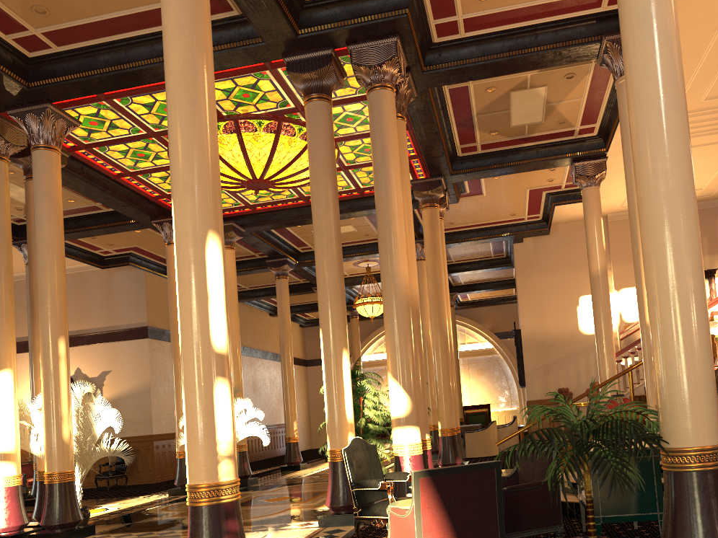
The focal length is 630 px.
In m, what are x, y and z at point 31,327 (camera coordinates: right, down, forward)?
(-4.90, 0.91, 9.85)

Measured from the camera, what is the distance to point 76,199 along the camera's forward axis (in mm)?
13624

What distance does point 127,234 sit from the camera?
1605cm

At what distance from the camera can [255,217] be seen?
15.1 metres

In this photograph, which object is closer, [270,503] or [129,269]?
[270,503]

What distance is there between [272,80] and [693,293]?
289 inches

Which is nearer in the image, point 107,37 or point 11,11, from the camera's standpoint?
point 11,11

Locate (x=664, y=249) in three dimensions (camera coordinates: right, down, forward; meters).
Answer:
(1.89, -0.13, 3.83)

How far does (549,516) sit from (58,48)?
8.11 m

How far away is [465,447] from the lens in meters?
15.2

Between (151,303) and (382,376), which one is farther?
(382,376)

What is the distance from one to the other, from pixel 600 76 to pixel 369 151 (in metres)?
4.19

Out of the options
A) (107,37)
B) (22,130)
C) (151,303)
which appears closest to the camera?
(107,37)

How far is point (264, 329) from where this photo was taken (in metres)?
26.1

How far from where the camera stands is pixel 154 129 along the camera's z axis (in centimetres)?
1088

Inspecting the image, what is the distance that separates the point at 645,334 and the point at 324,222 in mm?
4321

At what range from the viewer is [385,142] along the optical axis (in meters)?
8.14

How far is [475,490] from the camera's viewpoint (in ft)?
12.8

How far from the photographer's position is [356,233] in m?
17.2

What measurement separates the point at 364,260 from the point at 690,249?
16.4 m

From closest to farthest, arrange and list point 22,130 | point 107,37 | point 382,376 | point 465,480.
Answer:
point 465,480, point 107,37, point 22,130, point 382,376

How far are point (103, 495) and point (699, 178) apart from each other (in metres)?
16.1

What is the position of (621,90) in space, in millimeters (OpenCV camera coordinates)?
(3400, -2304, 8453)
